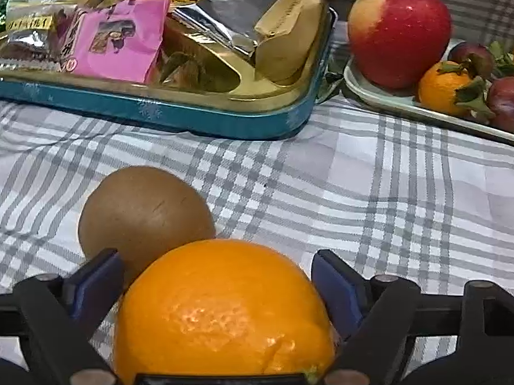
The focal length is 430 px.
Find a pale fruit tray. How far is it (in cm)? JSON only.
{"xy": [462, 123], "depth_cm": 25.3}
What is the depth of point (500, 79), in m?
0.25
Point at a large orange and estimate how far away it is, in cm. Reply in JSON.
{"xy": [224, 311], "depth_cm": 10.5}
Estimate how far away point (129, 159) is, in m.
0.24
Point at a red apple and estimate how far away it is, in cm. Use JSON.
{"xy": [398, 39], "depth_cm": 26.4}
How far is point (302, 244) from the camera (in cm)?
20.1
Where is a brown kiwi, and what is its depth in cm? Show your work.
Position in the image: (146, 215)
Opposite edges: (82, 252), (193, 187)
Span in pixels = sqrt((193 - 82)^2 + (252 - 187)^2) = 129 px
True span ≈ 5.4 cm
Distance from the camera = focal length * true span / span in pixels = 430 * 5.4 / 129 = 18.0 cm
